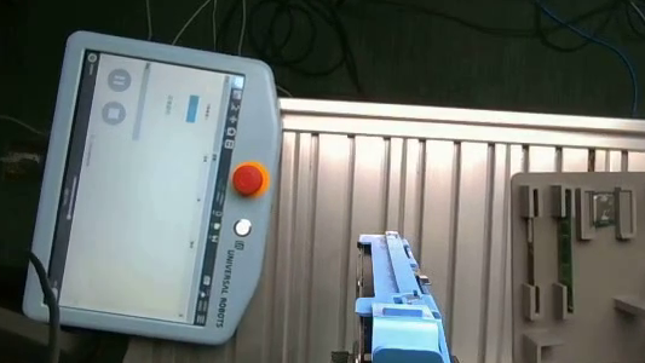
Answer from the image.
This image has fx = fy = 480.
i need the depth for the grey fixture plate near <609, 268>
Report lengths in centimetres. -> 53.9 centimetres
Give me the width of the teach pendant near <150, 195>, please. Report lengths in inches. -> 9.0 inches
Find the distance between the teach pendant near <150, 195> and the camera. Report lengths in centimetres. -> 48.6 centimetres
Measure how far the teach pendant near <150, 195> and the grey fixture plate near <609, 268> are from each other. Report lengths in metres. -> 0.505 metres
